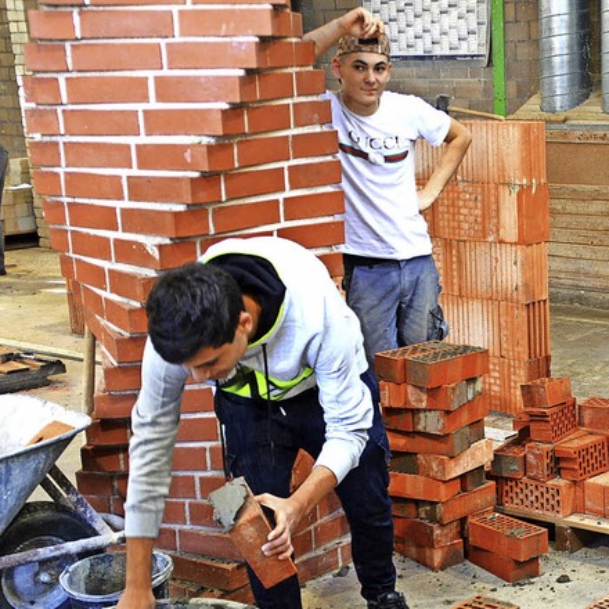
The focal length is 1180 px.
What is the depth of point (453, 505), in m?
4.531
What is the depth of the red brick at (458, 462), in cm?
447.3
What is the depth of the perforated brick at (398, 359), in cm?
449.2
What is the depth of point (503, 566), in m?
4.391
